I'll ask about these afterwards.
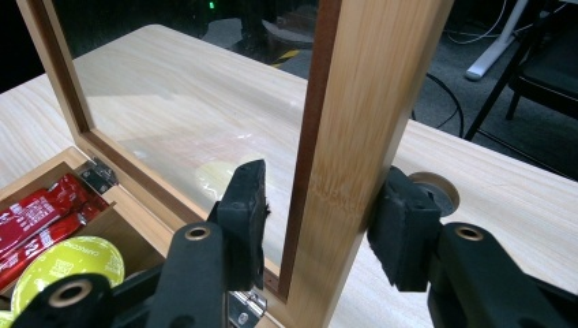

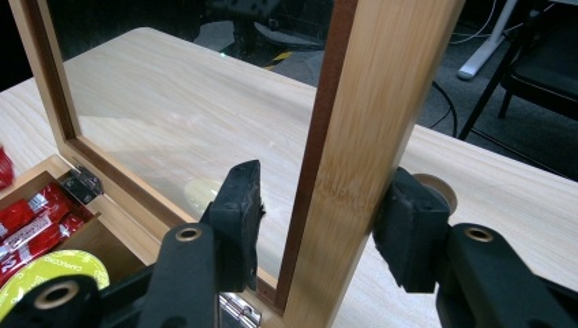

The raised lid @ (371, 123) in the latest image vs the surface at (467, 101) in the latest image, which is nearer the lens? The raised lid @ (371, 123) in the latest image
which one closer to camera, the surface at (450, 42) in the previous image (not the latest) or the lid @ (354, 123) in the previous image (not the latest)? The lid @ (354, 123) in the previous image (not the latest)
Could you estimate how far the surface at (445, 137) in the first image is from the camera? 31.4 cm
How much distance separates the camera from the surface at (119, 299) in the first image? 6.1 cm
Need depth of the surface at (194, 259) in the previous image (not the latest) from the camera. 6.0 cm
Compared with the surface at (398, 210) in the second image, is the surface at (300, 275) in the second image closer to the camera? No
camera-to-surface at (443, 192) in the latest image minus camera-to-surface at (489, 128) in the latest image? -92.9 cm
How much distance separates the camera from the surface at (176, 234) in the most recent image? 6.7 cm
